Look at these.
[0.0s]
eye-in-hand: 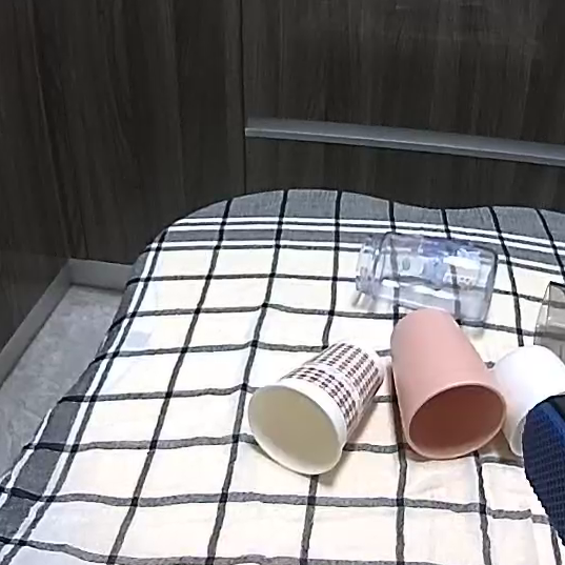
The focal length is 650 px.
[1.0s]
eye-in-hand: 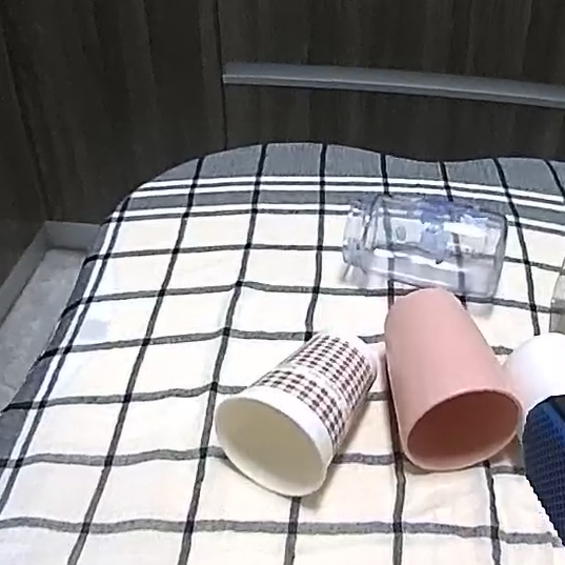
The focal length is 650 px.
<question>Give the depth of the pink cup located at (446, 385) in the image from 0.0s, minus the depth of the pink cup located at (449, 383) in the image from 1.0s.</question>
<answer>64mm</answer>
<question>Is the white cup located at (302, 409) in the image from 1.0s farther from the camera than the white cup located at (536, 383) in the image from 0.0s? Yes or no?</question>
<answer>No</answer>
